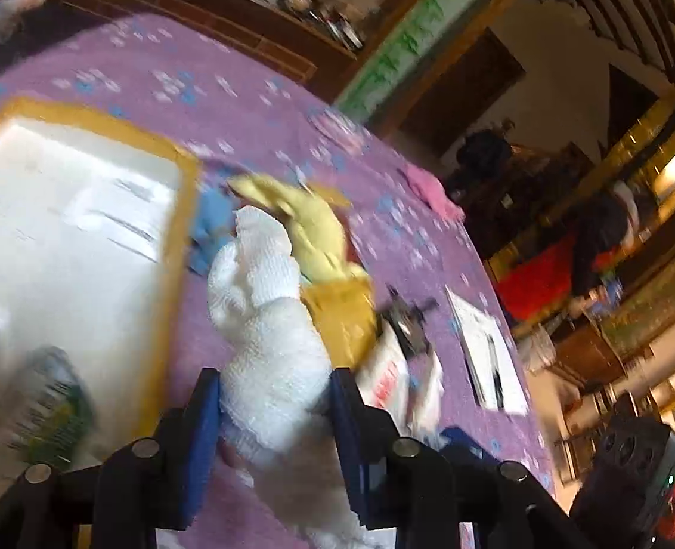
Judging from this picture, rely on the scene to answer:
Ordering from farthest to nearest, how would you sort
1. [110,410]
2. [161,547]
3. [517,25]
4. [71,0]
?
1. [517,25]
2. [71,0]
3. [110,410]
4. [161,547]

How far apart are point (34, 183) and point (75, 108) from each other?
73mm

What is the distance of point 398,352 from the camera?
273mm

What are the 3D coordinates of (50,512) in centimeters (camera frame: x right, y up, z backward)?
(-5.4, -4.8, -4.4)

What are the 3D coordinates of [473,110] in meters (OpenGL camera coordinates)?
(1.711, 1.955, -3.931)

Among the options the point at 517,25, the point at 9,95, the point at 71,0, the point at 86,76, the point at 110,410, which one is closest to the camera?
the point at 110,410

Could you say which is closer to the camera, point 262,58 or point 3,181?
point 3,181

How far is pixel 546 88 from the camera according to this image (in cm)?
361.1

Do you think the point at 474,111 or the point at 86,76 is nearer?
the point at 86,76

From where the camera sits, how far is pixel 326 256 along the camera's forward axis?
31.5cm

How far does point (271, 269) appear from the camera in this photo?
13.1 centimetres

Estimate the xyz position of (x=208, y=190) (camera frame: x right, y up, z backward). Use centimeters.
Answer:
(-10.3, 6.9, -28.2)

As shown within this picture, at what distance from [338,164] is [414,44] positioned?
40.44 inches

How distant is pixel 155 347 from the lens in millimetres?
178

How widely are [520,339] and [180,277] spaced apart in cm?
261.8

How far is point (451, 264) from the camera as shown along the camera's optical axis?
2.129 feet

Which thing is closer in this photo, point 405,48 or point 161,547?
point 161,547

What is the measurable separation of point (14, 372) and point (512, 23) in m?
4.81

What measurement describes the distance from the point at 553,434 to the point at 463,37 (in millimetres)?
3116

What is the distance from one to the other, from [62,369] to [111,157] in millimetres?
200

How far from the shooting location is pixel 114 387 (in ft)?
0.58

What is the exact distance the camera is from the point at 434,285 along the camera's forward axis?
1.780 ft

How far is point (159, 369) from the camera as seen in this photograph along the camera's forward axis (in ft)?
0.54
